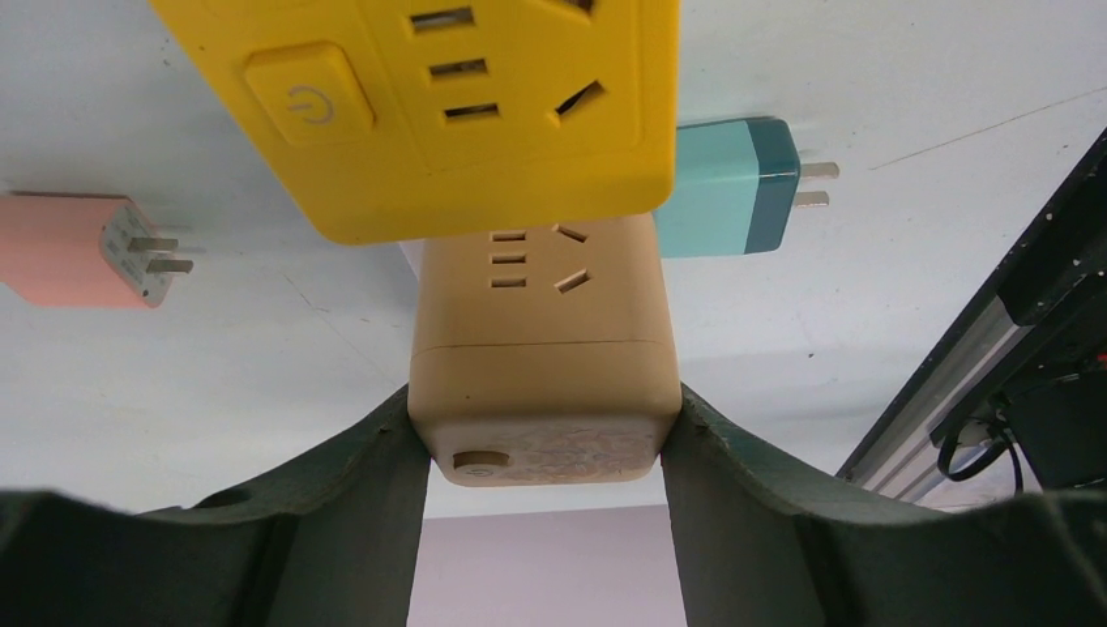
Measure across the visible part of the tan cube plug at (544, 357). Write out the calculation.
Actual size ≈ 5.4 cm
Endpoints: (410, 373), (674, 343)
Apparent size = √((674 − 410)² + (373 − 343)²) = 266 px
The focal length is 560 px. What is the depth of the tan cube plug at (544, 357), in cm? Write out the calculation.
Depth = focal length × actual size / apparent size = 560 × 5.4 / 266 = 11.4 cm
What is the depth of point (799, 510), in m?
0.061
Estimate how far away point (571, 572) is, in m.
0.587
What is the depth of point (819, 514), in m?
0.057
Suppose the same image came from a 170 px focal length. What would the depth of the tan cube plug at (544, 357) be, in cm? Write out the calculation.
Depth = focal length × actual size / apparent size = 170 × 5.4 / 266 = 3.5 cm
